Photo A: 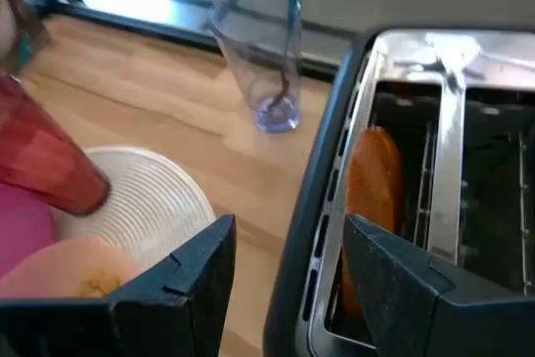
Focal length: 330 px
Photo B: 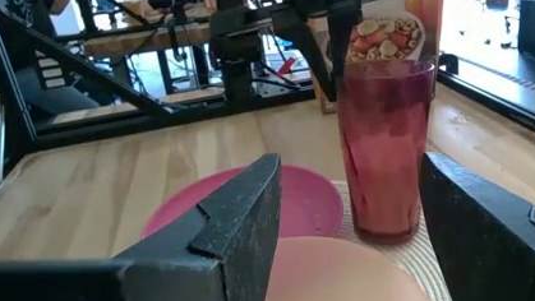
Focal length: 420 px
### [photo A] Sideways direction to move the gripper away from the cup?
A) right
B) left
A)

